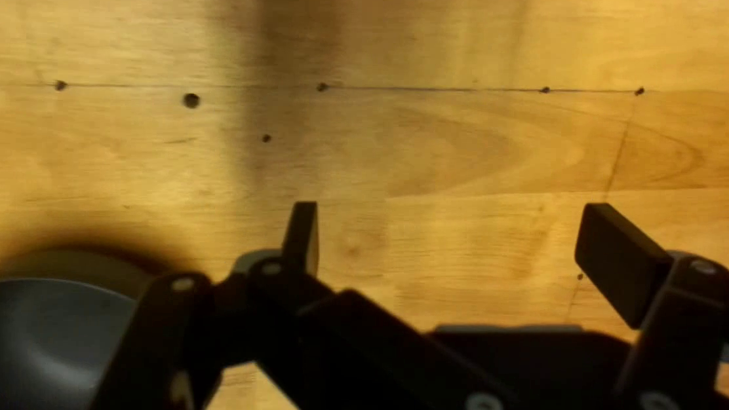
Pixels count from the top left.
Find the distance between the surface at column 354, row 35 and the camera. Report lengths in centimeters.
27.7 centimeters

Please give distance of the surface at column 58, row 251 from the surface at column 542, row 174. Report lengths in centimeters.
31.8 centimeters

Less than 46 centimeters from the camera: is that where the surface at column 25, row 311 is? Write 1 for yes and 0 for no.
1

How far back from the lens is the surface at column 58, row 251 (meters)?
0.298 meters

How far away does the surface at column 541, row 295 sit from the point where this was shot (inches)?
15.0 inches

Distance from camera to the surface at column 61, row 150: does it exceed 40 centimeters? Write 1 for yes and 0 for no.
0

